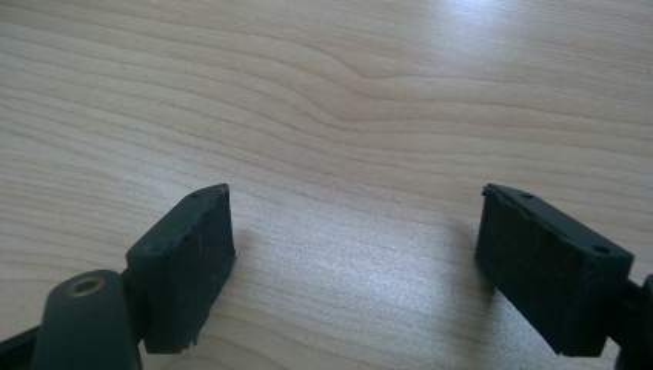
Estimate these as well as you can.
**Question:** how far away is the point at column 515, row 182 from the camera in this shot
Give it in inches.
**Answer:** It's roughly 4.5 in from the lens.

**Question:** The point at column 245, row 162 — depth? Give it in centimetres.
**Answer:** The point at column 245, row 162 sits about 12.0 cm away.

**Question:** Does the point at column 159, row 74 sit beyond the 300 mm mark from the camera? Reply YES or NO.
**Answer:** NO

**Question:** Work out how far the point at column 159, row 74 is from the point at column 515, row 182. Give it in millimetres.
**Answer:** Best guess: 146 mm.

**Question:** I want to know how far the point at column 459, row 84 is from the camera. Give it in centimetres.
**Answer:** Somewhere near 13.7 cm.

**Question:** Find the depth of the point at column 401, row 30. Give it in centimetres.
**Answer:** Around 15.4 cm.

